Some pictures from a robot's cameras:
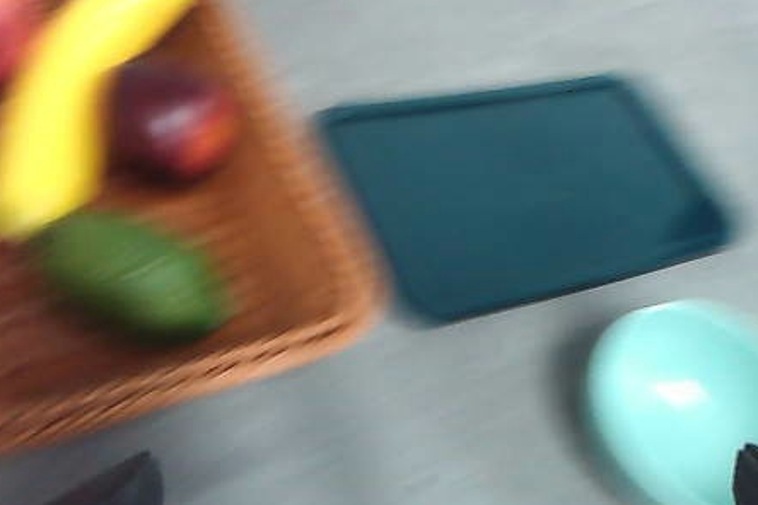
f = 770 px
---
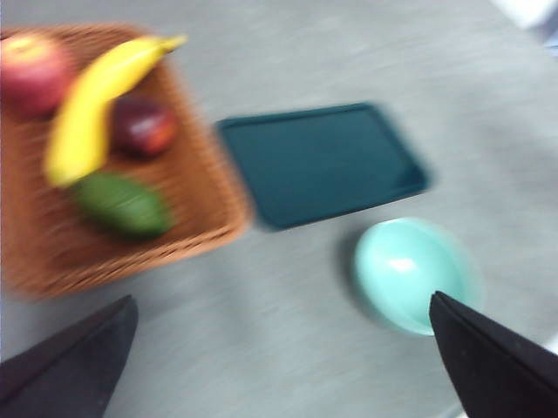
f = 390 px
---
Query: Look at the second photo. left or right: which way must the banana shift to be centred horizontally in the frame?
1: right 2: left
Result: 1
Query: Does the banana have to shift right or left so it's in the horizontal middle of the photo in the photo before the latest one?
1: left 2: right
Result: 2
